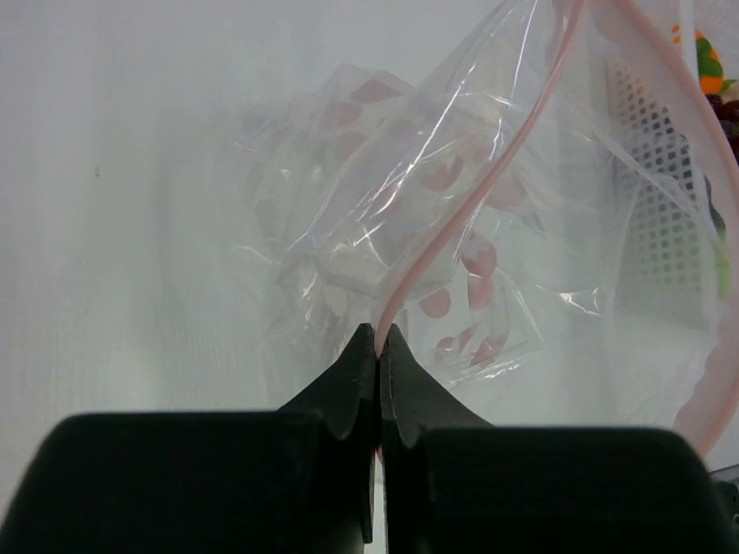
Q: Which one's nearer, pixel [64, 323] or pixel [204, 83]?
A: pixel [64, 323]
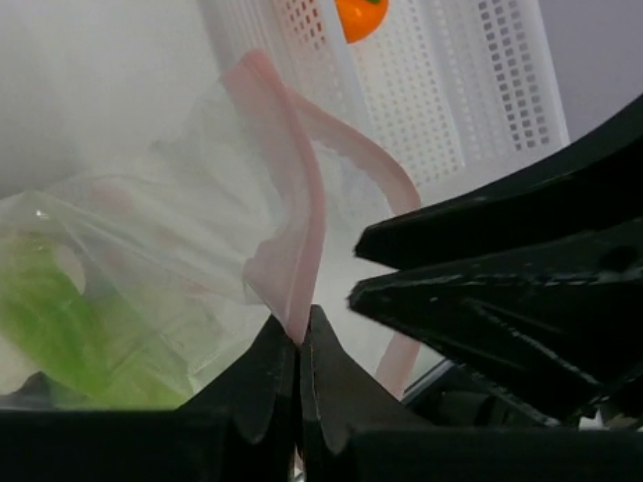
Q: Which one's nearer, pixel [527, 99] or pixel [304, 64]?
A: pixel [304, 64]
